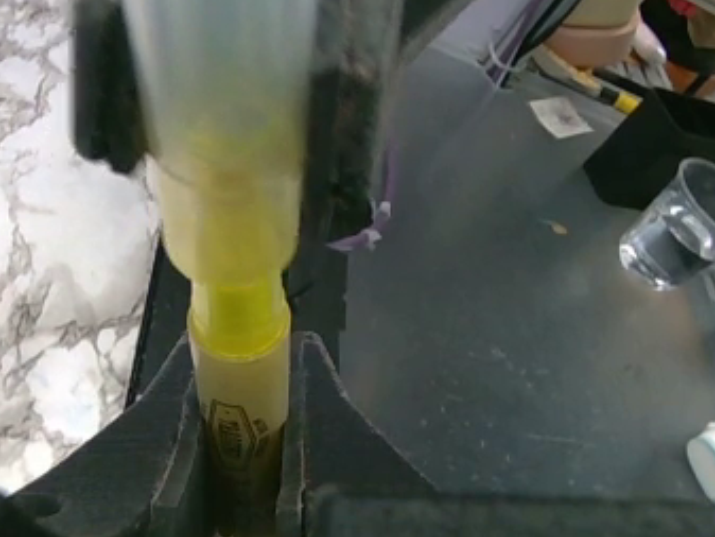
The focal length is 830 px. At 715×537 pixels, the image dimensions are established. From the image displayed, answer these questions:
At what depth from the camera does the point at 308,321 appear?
1.729 feet

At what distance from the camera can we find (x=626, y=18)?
843 mm

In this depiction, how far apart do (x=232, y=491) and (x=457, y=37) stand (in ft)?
2.536

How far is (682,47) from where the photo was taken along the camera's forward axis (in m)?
1.575

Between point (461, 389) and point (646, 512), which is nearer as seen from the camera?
point (646, 512)

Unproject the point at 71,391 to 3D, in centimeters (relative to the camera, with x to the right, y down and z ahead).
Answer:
(-14.8, 6.4, 42.2)

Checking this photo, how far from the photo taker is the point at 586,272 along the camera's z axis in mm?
715

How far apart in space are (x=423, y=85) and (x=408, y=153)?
0.105 metres

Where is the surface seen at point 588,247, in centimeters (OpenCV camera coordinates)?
(20.0, -1.9, 74.0)

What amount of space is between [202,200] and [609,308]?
0.675m

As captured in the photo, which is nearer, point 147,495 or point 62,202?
point 147,495

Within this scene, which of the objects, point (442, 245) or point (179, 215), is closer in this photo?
point (179, 215)

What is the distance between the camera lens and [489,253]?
662 mm

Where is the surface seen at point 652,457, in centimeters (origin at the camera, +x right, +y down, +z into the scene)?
(21.1, 13.6, 61.7)

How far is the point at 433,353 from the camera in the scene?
567 mm

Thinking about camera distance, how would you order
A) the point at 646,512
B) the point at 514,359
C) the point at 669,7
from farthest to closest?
the point at 669,7 > the point at 514,359 > the point at 646,512

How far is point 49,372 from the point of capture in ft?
1.381

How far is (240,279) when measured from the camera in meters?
0.080

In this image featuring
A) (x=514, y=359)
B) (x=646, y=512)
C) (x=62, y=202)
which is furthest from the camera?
(x=514, y=359)

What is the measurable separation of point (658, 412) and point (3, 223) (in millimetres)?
490

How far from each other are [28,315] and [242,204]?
0.407 meters

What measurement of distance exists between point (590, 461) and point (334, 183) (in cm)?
56.3

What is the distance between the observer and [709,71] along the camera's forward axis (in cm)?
165.7
